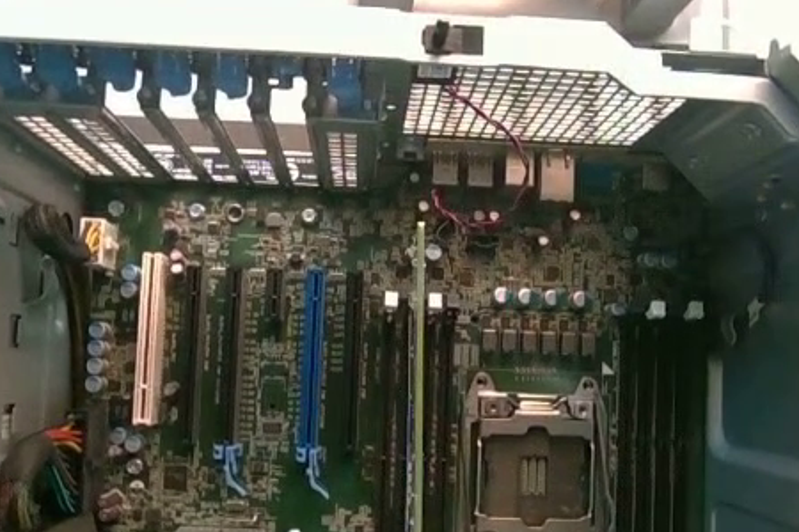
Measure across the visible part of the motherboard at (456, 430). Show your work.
True size ≈ 30.2 cm
Edge pixels: (110, 446), (695, 420)
Apparent size = sqrt((695 - 110)^2 + (446 - 420)^2) = 586 px
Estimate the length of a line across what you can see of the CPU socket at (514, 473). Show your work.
True size ≈ 7.4 cm
Edge pixels: (463, 472), (605, 477)
Apparent size = sqrt((605 - 463)^2 + (477 - 472)^2) = 142 px
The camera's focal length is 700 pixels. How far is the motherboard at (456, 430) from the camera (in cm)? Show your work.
Distance from the camera = focal length * true size / apparent size = 700 * 30.2 / 586 = 36.1 cm
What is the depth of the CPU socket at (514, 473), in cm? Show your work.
Distance from the camera = focal length * true size / apparent size = 700 * 7.4 / 142 = 36.5 cm
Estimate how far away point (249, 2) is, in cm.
21.9
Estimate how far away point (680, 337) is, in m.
0.368
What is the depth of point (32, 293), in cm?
31.5
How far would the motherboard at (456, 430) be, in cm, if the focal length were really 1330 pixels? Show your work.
Distance from the camera = focal length * true size / apparent size = 1330 * 30.2 / 586 = 68.5 cm
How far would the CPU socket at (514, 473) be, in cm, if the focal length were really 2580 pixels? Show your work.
Distance from the camera = focal length * true size / apparent size = 2580 * 7.4 / 142 = 134.5 cm
